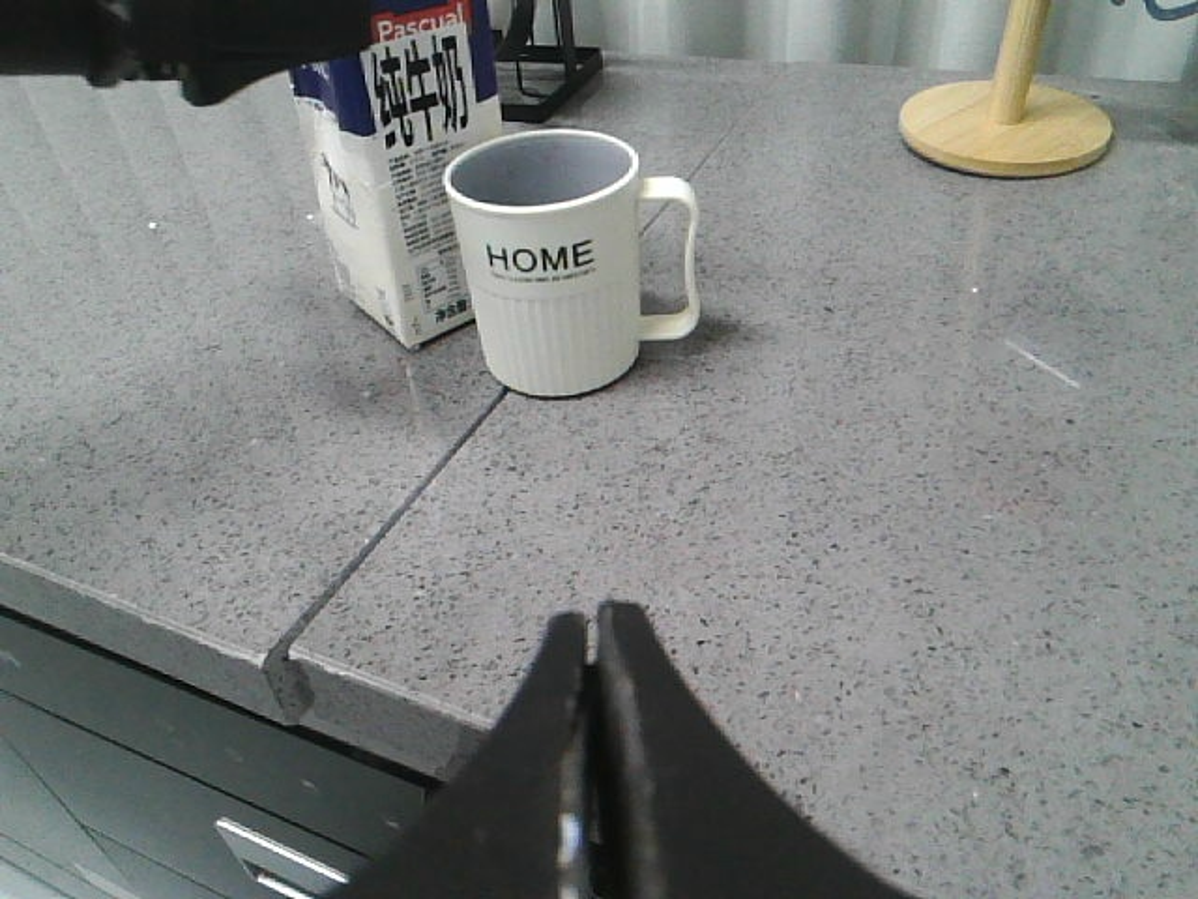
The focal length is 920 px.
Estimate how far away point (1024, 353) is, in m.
0.421
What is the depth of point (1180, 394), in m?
0.391
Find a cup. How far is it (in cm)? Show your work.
Location: (521, 261)
Edges: (555, 130), (613, 380)
Apparent span = √((613 − 555)² + (380 − 130)²) = 257 px
True span ≈ 11.5 cm
Depth = focal length × true span ÷ apparent span = 920 × 11.5 ÷ 257 = 41.2 cm
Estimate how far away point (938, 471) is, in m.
0.367
